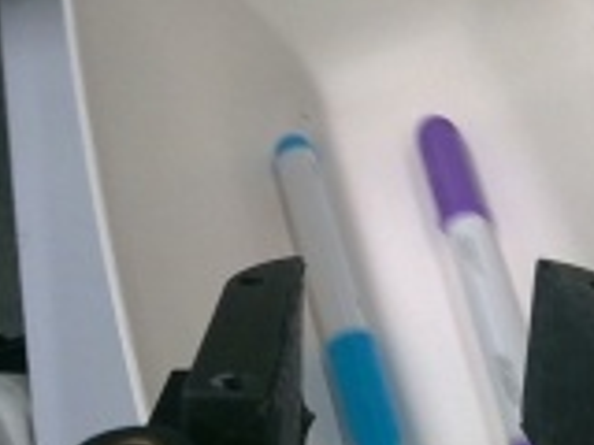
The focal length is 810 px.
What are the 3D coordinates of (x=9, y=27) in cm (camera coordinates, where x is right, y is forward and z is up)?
(-13.9, 40.4, 9.4)

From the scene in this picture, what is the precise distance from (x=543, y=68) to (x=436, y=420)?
142mm

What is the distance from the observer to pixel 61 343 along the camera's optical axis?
316 mm

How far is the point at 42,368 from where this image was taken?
1.024ft

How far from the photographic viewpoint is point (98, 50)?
0.190m

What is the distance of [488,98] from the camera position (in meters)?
0.308

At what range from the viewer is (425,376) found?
0.265 meters

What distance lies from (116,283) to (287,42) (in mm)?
191

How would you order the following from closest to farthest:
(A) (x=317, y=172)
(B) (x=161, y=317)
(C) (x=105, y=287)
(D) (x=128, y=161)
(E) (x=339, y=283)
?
1. (B) (x=161, y=317)
2. (D) (x=128, y=161)
3. (E) (x=339, y=283)
4. (A) (x=317, y=172)
5. (C) (x=105, y=287)

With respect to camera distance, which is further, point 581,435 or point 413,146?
point 413,146

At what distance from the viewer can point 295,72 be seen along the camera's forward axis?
0.324 metres

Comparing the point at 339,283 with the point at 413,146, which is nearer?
the point at 339,283

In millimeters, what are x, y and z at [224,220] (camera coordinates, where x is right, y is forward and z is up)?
(-20, 233, 0)

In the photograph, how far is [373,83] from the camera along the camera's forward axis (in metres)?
0.326

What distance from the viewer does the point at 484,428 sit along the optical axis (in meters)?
0.253

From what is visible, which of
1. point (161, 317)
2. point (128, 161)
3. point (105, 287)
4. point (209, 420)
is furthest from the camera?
point (105, 287)

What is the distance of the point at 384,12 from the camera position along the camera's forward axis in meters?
0.317

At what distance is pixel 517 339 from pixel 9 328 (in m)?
1.010

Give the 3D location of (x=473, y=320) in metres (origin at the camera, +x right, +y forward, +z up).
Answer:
(0.059, 0.263, -0.033)

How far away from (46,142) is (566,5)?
0.745 feet

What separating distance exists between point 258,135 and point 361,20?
0.065 m

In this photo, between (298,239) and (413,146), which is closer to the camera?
(298,239)

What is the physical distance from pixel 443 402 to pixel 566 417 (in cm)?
17.5
